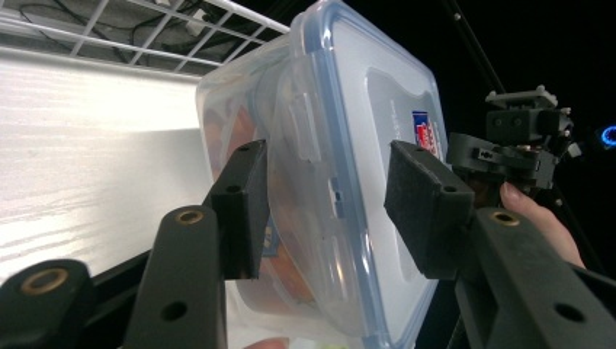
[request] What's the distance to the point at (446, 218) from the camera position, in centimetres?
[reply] The depth is 8.1 centimetres.
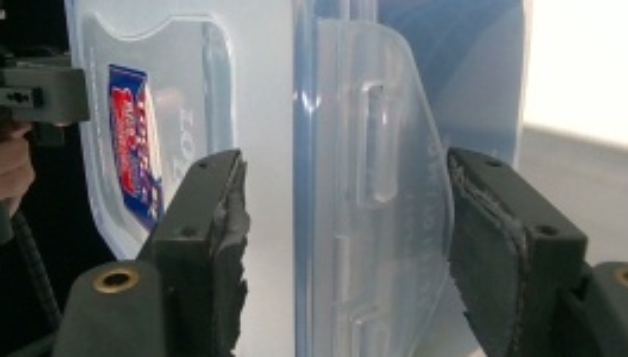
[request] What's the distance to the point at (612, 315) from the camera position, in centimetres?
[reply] The depth is 6.3 centimetres.
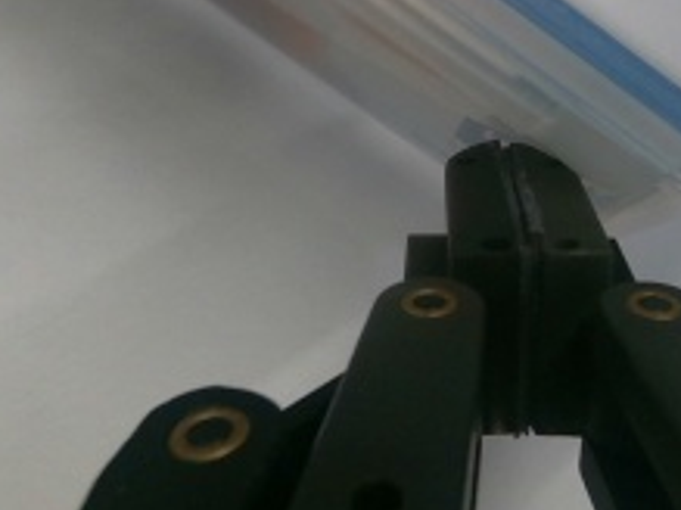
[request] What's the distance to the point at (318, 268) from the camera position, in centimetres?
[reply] The depth is 13.1 centimetres.
